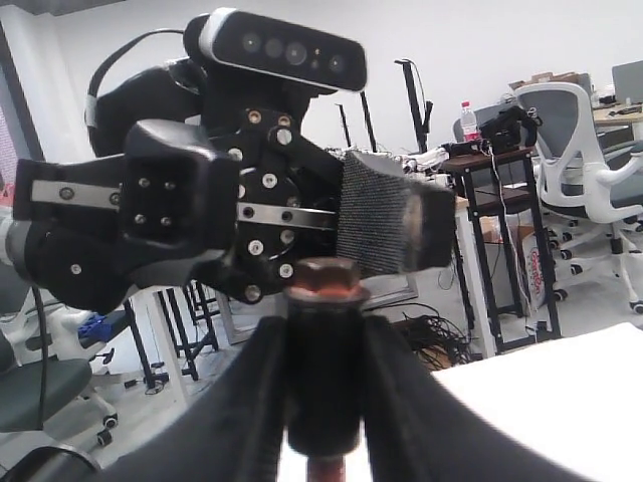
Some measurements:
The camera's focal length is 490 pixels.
When you look at this picture and think about how far things are from the camera, which would you say is nearer, pixel [24, 367] or the black sleeve at [322, 386]? Tell me briefly.

It's the black sleeve at [322, 386].

distance from camera to pixel [368, 400]? Tell me briefly.

Pixel [368, 400] sits about 0.10 m away.

Estimate depth: pixel [557, 197]. Tell me briefly.

Close to 2.08 m.

is pixel [270, 347] behind pixel [106, 382] depth-wise
(Y/N)

N

From the camera, how far is pixel [126, 445]? Tell me briefly.

Around 1.98 m.

